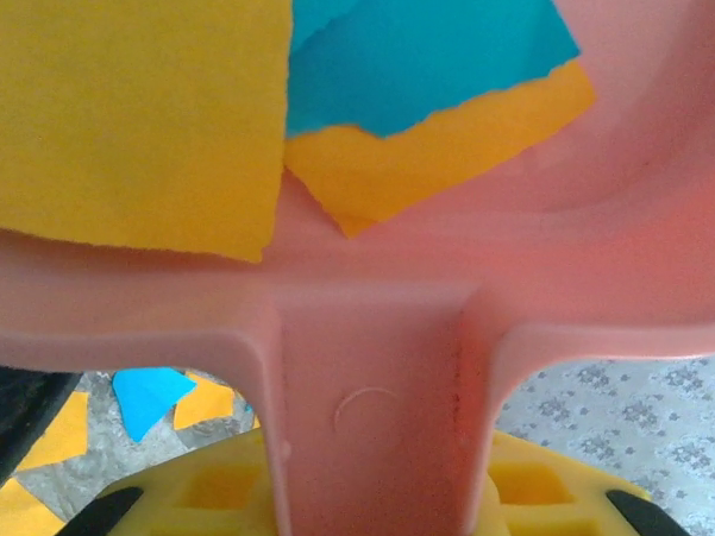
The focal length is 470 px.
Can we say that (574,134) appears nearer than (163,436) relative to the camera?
Yes

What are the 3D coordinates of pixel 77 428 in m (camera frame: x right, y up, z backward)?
(-0.212, -0.122, -0.354)

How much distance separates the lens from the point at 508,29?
6.9 centimetres

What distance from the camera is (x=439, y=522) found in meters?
0.063

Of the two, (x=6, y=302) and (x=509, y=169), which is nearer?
(x=6, y=302)

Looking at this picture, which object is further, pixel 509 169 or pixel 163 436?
pixel 163 436

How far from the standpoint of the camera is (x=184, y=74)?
0.065 metres

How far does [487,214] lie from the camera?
7.5cm

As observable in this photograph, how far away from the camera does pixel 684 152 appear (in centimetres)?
7.1

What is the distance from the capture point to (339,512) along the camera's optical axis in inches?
2.49

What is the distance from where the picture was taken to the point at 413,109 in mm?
71

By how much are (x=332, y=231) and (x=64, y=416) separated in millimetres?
364

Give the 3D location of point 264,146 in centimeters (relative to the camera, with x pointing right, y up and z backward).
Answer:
(-1.3, 1.8, -6.8)

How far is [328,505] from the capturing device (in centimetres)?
6.3

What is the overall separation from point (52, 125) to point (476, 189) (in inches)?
2.48

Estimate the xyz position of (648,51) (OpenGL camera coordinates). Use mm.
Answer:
(45, 34, -71)

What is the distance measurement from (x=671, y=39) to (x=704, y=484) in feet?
2.810

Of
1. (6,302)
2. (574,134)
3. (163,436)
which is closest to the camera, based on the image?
(6,302)

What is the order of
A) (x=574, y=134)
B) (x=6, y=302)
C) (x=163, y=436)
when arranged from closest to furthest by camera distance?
(x=6, y=302) < (x=574, y=134) < (x=163, y=436)

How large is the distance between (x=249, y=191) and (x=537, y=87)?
0.047 meters

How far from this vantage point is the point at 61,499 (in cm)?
34.0

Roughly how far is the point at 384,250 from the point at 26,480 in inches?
14.64

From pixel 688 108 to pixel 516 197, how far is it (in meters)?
0.029
